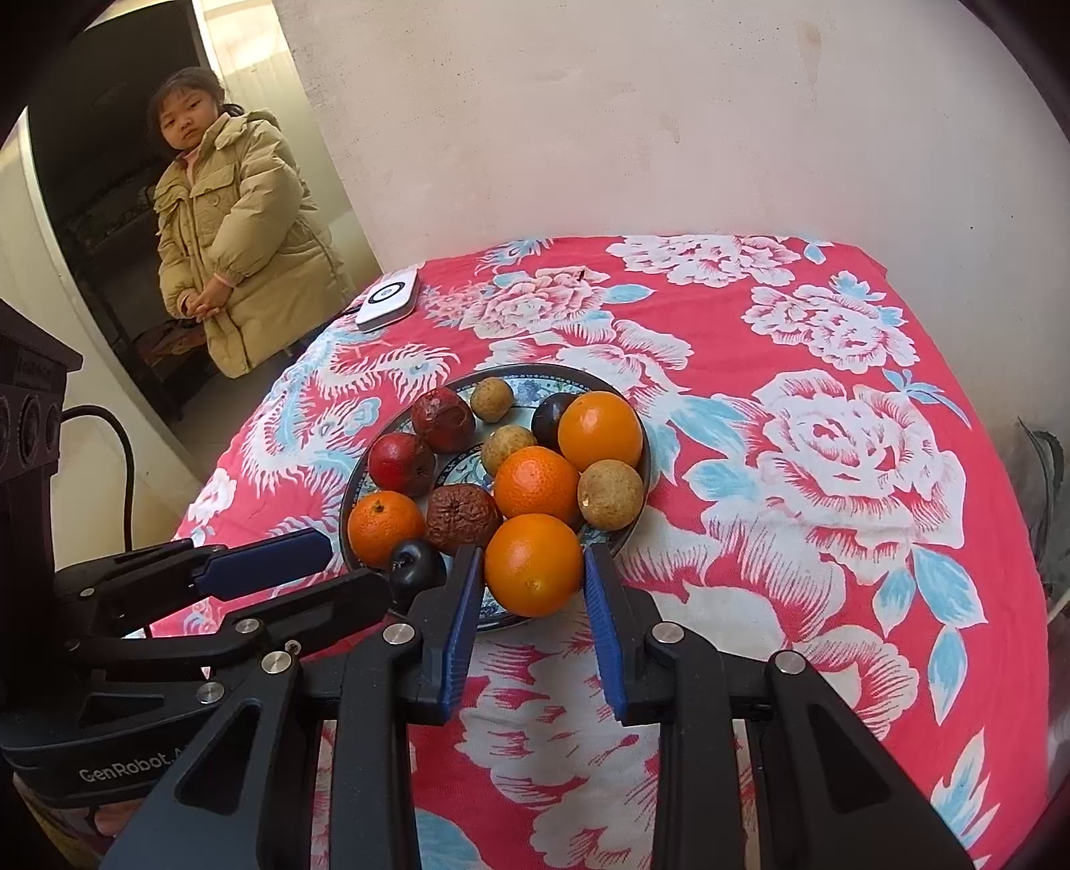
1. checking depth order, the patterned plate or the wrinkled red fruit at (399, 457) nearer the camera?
wrinkled red fruit
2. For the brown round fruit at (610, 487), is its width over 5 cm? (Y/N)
N
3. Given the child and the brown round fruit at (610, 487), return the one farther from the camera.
child
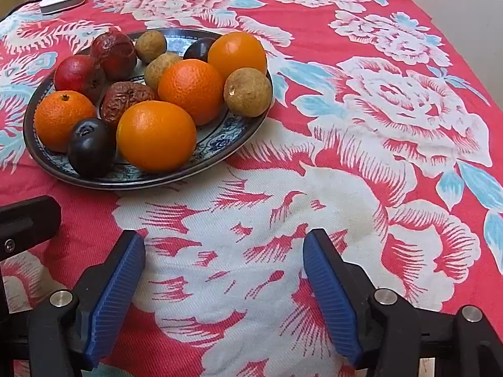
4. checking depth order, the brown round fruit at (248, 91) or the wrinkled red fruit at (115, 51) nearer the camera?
brown round fruit
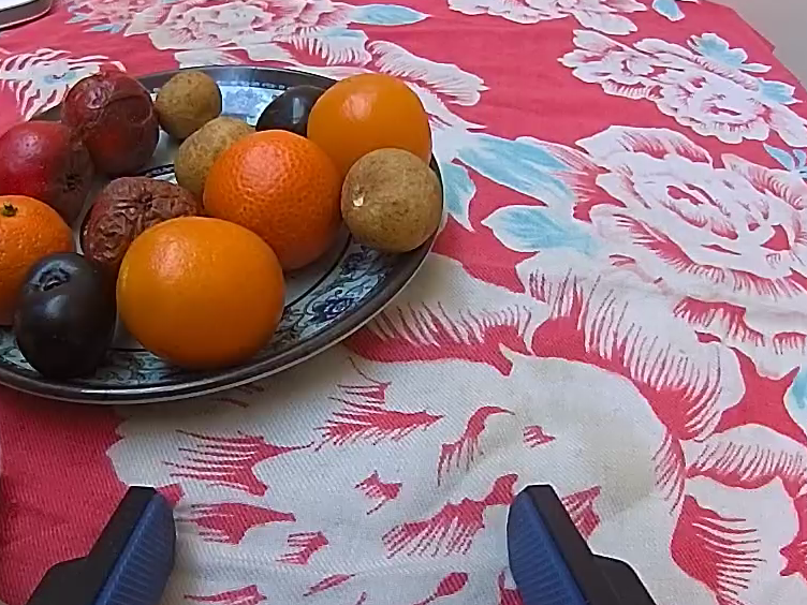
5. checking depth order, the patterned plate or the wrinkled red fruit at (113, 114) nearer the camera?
patterned plate
